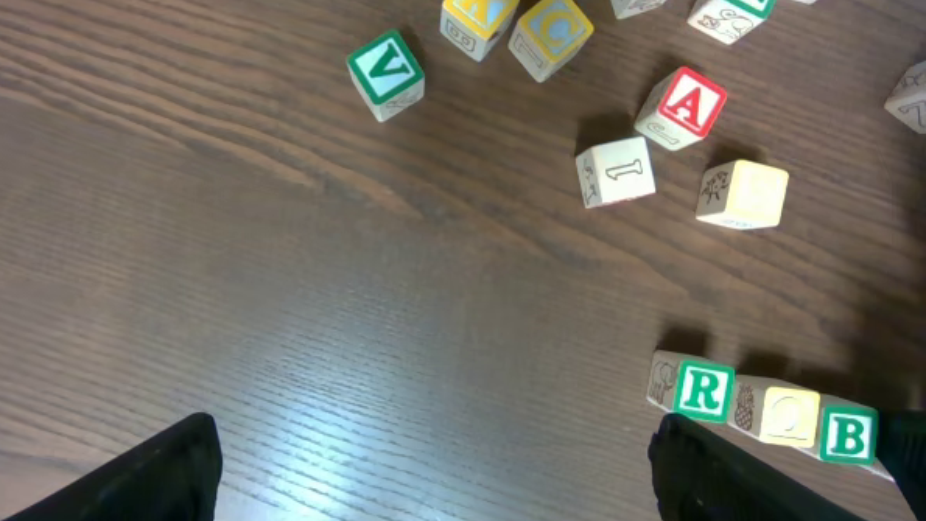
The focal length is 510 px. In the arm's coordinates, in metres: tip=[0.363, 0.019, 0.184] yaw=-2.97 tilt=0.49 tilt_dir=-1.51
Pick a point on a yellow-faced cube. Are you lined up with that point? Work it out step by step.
Yellow-faced cube: pixel (786, 416)
Spot straight below the gripper: (411, 333)
Gap right in the image ≈ 0.197 m
Gap up in the image ≈ -0.040 m
Image right, in the arm's axes = (cos(yaw), sin(yaw)) = (cos(-2.97), sin(-2.97)) = (-0.985, -0.171)
Image up, in the arm's axes = (-sin(yaw), cos(yaw)) = (0.171, -0.985)
Move = gap right * image right + gap up * image up = 0.197 * (-0.985, -0.171) + (-0.040) * (0.171, -0.985) = (-0.201, 0.006) m
Goal = tip + move = (0.363, 0.019) + (-0.201, 0.006) = (0.162, 0.025) m
Distance to move = sqrt((-0.201)^2 + 0.006^2) = 0.201 m
Lined up (within 0.02 m)? 0.201 >= 0.02, so no
